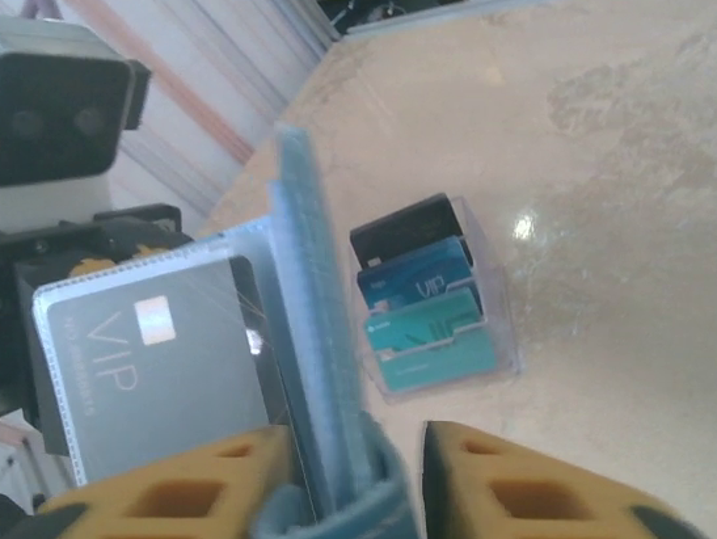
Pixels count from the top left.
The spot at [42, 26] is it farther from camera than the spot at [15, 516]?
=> No
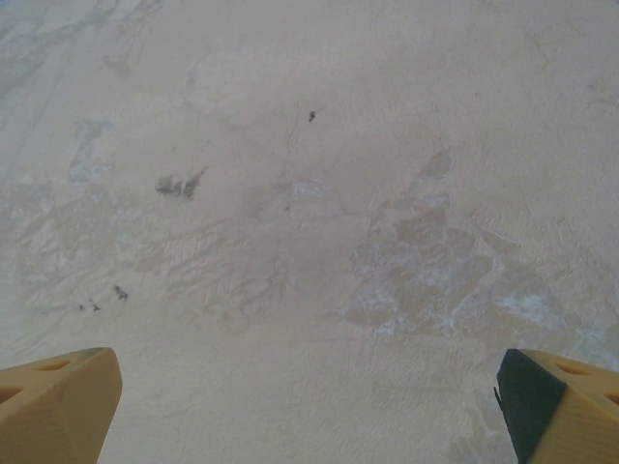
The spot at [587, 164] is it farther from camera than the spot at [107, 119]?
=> No
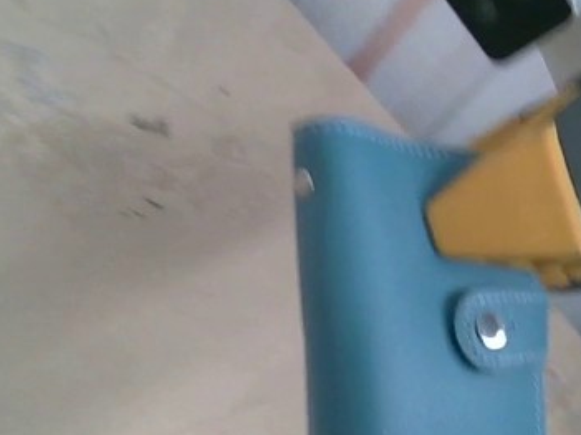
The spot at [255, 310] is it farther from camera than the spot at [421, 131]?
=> No
